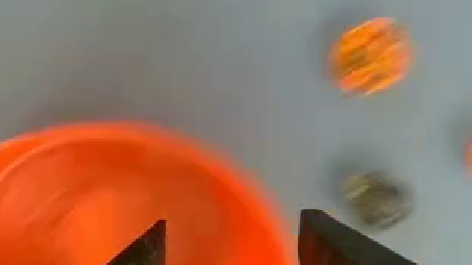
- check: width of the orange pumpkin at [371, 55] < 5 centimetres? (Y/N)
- Y
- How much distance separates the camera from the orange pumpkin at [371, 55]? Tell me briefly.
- Approximately 16.4 centimetres.
